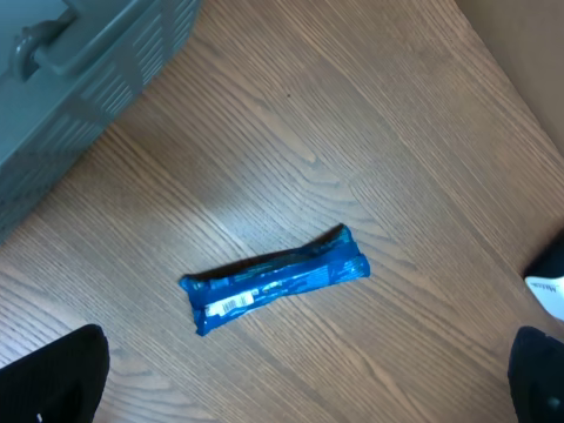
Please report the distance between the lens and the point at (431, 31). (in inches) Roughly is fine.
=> The depth is 17 inches.
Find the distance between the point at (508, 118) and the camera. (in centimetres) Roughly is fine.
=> 47 centimetres, roughly.
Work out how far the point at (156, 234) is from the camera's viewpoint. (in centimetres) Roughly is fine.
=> 39 centimetres from the camera.
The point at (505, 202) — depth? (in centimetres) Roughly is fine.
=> Looks like 48 centimetres.
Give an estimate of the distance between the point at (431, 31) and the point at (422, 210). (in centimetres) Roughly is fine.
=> That's roughly 21 centimetres.
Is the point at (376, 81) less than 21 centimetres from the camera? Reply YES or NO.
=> NO
